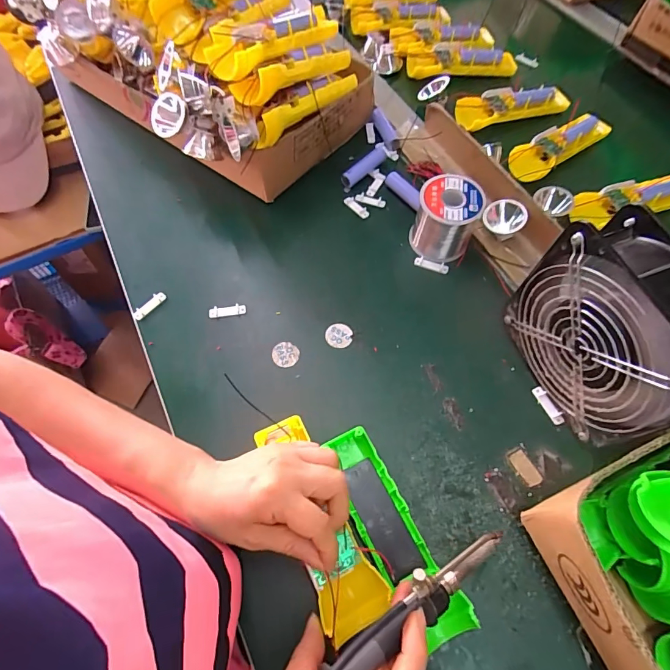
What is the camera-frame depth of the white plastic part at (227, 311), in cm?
41.9
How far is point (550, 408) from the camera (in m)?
0.370
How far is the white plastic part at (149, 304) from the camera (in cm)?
42.2
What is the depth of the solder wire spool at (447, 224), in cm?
44.0
